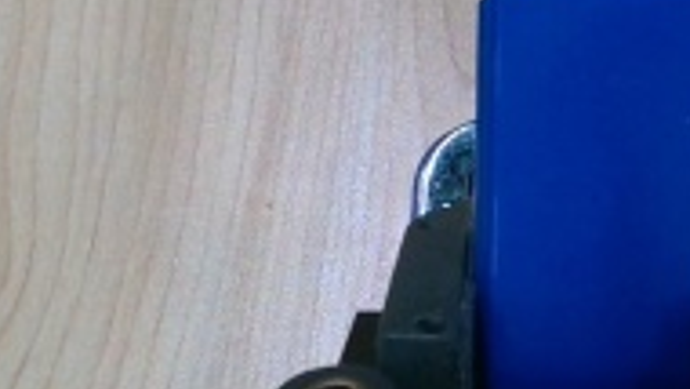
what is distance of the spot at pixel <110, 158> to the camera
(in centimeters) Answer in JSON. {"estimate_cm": 18.5}
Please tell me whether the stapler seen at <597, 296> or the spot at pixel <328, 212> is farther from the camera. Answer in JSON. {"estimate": "spot at pixel <328, 212>"}
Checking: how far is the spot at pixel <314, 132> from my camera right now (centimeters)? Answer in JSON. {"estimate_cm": 17.9}
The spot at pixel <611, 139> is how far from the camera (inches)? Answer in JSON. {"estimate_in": 2.7}
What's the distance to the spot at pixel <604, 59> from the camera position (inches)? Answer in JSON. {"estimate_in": 2.7}
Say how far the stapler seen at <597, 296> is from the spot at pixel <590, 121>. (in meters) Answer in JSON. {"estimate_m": 0.016}
